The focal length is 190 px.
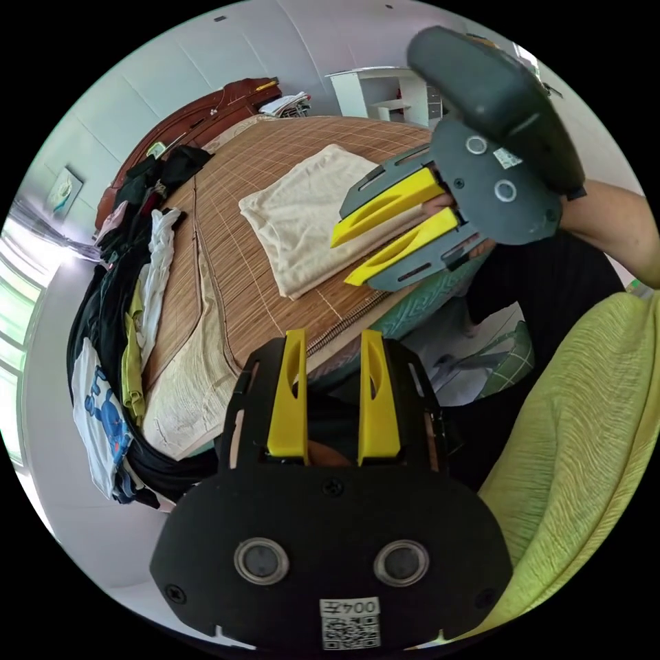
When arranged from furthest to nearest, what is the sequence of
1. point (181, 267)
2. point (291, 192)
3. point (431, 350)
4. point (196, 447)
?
1. point (431, 350)
2. point (181, 267)
3. point (291, 192)
4. point (196, 447)

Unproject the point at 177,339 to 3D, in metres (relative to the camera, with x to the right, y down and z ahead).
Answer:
(-0.431, 0.010, 0.438)

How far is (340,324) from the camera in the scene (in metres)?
0.288

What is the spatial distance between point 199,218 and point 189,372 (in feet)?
2.523

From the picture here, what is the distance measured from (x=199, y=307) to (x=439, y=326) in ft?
3.803

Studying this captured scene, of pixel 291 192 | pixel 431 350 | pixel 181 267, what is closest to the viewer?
pixel 291 192

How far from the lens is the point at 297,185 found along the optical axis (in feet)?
1.566

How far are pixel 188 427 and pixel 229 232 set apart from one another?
1.893ft

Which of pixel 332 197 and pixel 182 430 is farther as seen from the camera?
pixel 332 197

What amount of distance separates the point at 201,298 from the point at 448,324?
1.197 meters

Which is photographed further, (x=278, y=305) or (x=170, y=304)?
(x=170, y=304)

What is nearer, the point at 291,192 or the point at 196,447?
the point at 196,447

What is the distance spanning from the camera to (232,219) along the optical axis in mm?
552

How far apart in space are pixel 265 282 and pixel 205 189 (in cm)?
108.0

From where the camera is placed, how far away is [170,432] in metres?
0.330

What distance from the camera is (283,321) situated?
1.019ft

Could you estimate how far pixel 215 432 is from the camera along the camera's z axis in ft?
0.989

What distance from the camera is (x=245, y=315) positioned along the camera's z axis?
356mm

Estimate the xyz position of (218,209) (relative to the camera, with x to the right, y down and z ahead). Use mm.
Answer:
(-477, -530, 626)

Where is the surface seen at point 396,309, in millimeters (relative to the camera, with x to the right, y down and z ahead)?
(102, -43, 300)

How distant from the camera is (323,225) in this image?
0.365 meters

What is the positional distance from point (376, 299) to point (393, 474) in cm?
25.9

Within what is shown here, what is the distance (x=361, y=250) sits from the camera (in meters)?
0.295
